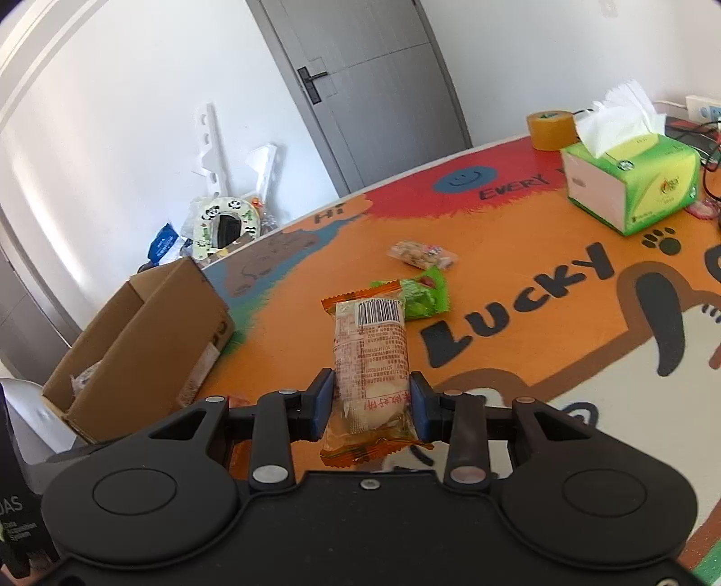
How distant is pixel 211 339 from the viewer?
312mm

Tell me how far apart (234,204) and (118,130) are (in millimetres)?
1048

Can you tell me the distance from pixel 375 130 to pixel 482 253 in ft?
5.636

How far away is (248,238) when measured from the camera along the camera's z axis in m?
1.685

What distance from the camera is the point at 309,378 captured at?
0.255 metres

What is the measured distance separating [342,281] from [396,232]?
0.304 feet

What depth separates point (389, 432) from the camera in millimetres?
123

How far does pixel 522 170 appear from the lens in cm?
40.2

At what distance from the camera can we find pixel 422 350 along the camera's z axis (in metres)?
0.235

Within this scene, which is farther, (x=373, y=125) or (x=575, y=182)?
(x=373, y=125)

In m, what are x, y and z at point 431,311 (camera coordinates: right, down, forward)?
(0.045, 0.010, 0.249)

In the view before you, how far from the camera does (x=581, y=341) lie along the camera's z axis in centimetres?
18.4

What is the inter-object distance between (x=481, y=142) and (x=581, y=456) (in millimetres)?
1929

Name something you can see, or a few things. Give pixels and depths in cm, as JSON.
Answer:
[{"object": "orange-edged pastry pack", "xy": [370, 356], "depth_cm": 14.0}]

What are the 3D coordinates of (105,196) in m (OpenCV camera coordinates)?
(-1.772, -0.678, 1.659)

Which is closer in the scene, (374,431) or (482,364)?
(374,431)

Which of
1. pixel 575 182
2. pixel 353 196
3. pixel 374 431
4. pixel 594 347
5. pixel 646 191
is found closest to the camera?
pixel 374 431

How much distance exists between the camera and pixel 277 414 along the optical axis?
3.28 inches
